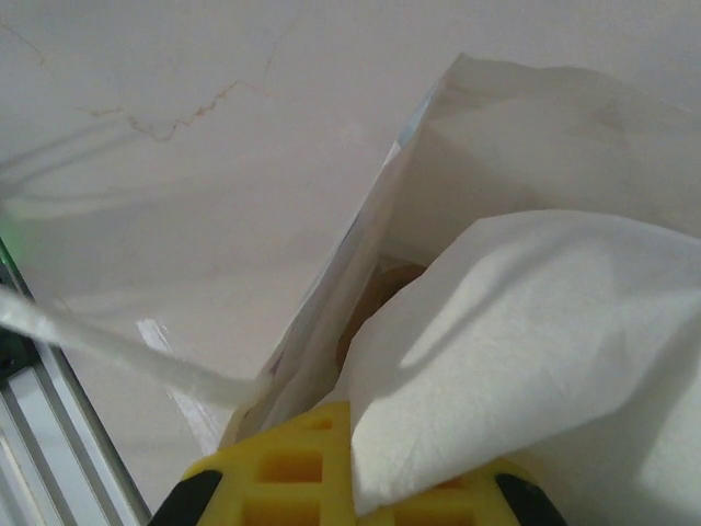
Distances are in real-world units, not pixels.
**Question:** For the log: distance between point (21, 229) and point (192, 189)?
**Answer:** around 0.144 meters

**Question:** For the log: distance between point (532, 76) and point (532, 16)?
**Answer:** around 0.055 meters

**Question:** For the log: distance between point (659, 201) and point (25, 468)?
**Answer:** around 0.546 meters

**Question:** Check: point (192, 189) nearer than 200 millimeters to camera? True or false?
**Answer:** false

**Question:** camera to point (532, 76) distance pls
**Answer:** around 0.364 meters

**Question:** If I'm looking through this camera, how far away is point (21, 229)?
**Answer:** around 0.350 meters

